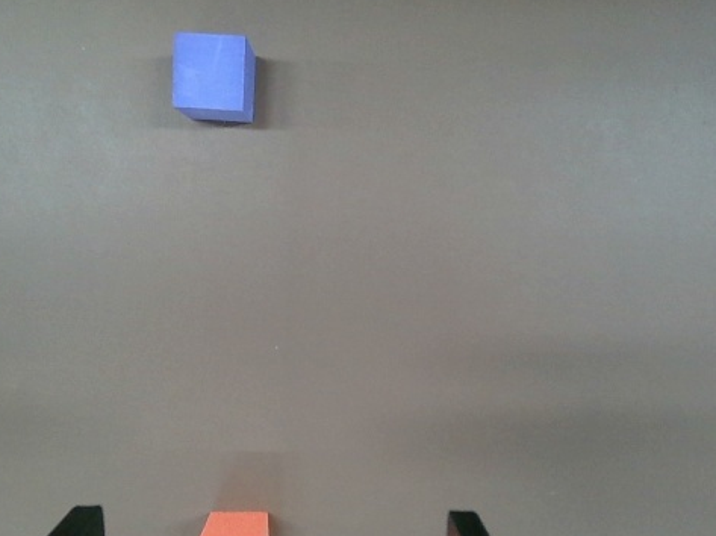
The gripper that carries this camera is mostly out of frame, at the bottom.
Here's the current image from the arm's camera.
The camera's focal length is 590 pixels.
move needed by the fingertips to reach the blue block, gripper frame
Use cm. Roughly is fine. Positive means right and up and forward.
-7, 22, 35
